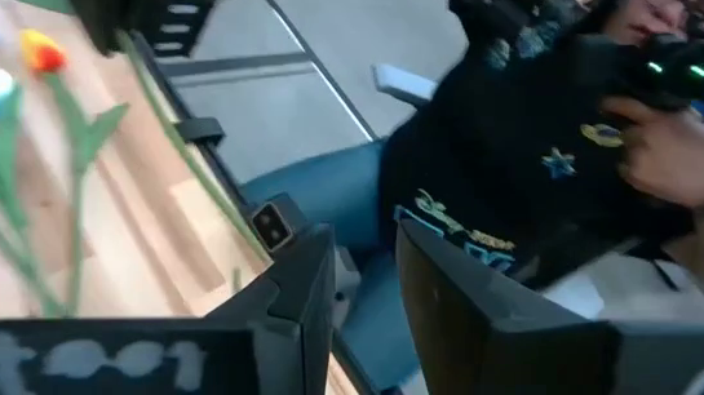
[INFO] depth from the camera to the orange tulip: 0.413 metres.
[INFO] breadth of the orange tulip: 0.034 metres.
